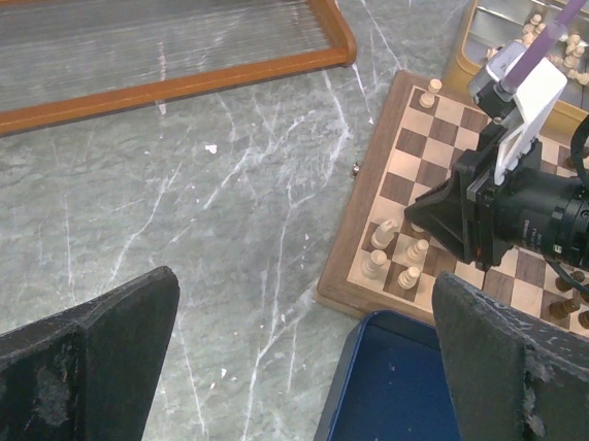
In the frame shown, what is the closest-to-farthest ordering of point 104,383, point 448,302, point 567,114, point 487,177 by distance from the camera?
point 104,383 < point 448,302 < point 487,177 < point 567,114

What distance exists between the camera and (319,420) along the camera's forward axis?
0.364m

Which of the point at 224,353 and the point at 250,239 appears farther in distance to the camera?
the point at 250,239

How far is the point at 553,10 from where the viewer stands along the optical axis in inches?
22.44

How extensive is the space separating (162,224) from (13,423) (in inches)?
14.21

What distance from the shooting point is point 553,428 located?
0.226ft

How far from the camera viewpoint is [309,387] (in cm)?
37.4

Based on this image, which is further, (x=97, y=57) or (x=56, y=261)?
(x=97, y=57)

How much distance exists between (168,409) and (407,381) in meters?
0.200

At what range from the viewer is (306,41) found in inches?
21.51

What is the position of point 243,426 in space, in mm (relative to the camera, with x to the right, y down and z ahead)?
(-40, 165, 357)

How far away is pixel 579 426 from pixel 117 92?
19.32 inches

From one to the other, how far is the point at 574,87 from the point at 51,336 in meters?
0.660

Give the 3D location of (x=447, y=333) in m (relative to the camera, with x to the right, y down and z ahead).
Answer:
(0.045, 0.033, 0.128)

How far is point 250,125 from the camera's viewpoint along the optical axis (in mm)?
484

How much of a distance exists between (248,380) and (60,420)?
30.3 centimetres

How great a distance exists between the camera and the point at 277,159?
0.469 metres

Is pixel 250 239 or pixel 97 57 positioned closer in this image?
pixel 250 239

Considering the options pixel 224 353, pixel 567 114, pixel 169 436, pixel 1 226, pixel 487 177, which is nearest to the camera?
pixel 487 177

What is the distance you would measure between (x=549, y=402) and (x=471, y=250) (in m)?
0.292

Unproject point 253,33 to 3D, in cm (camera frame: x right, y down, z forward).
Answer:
(-4.9, -22.6, 54.1)

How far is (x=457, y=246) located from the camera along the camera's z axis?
0.369 meters

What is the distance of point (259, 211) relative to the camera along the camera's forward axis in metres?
0.440
